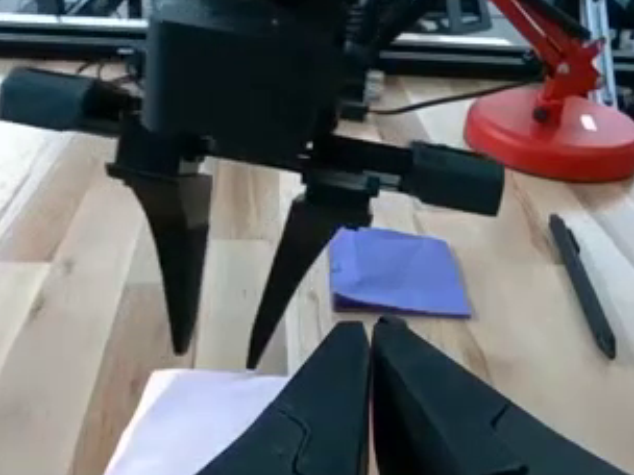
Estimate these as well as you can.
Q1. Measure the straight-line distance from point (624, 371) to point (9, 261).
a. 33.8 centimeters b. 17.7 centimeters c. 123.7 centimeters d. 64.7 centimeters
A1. a

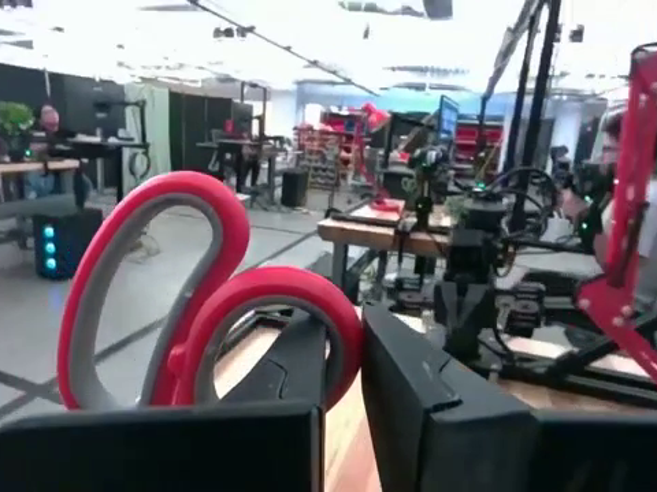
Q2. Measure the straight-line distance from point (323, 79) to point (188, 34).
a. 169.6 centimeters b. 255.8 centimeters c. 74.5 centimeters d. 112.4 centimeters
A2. a

